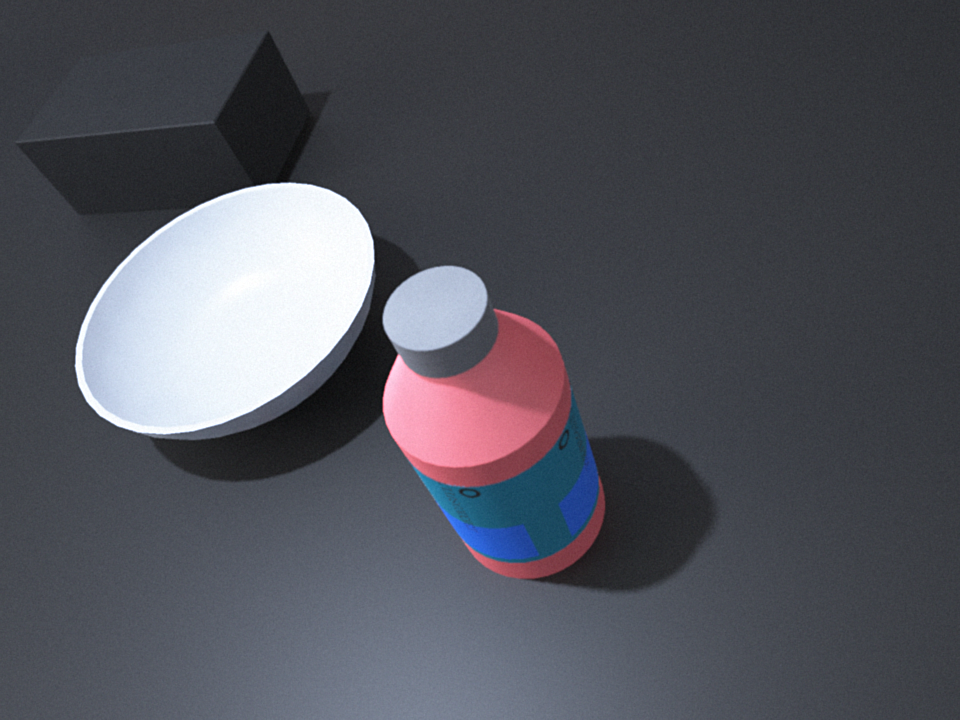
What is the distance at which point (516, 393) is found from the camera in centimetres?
23.0

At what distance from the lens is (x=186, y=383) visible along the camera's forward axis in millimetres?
402

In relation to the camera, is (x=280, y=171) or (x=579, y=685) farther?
(x=280, y=171)

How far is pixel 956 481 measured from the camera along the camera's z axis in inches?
11.01

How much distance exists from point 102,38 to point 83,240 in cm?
27.2

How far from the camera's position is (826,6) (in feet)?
1.485

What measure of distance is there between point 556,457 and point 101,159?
372 millimetres

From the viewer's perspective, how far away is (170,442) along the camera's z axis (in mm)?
389

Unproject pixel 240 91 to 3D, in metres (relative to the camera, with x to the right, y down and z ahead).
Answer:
(-0.136, -0.153, 0.458)

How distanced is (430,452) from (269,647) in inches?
5.16

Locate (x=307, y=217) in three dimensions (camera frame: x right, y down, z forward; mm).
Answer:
(-89, -74, 418)

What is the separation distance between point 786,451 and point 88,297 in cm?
39.3

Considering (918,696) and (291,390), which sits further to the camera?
(291,390)

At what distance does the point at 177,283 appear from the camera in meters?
0.426

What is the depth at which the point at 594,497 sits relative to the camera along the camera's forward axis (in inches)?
11.39

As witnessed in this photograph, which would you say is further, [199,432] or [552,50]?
[552,50]

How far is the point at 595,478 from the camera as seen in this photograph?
290 mm
